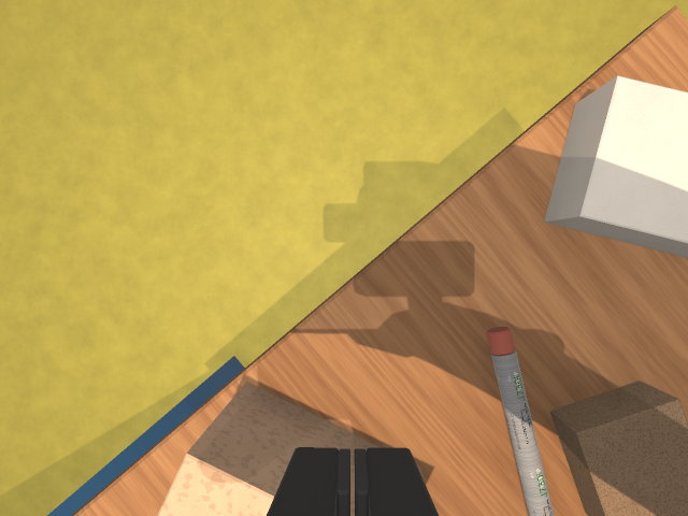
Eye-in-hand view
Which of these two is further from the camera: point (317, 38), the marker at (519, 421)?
point (317, 38)
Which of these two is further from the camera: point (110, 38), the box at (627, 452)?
point (110, 38)
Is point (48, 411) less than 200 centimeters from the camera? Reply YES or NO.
YES
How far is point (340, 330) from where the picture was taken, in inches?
9.5
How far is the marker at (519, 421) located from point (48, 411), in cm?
143.7
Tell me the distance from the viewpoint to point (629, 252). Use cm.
23.5
